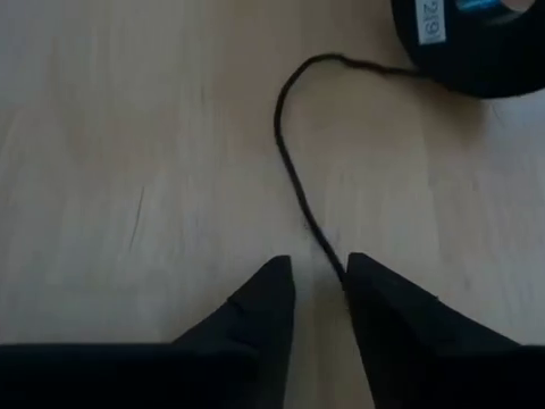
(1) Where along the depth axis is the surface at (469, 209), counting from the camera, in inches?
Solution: 4.7 inches
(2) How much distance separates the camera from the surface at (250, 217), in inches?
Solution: 4.4 inches
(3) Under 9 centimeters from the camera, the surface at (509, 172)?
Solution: no
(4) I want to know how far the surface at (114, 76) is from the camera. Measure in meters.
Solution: 0.120 meters
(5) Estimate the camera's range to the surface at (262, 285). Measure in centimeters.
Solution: 8.1 centimeters
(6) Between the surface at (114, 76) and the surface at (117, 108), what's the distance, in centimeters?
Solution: 1.2 centimeters
